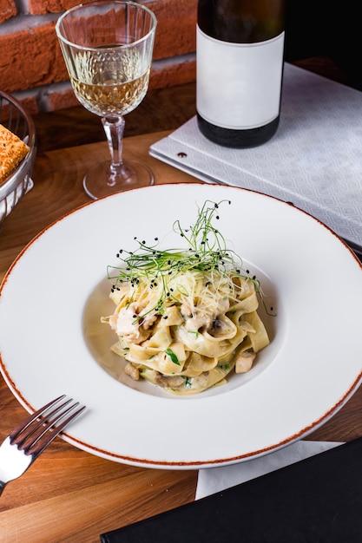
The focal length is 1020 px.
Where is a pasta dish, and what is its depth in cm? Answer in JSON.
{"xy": [187, 311], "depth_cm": 70.8}
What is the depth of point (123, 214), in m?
0.804
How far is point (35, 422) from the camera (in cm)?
66.2
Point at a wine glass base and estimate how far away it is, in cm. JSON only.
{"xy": [117, 180], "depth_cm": 90.5}
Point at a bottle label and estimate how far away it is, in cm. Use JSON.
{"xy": [239, 81], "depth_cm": 85.7}
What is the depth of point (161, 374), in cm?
71.6
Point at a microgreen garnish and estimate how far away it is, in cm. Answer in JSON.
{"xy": [180, 259], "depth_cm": 73.9}
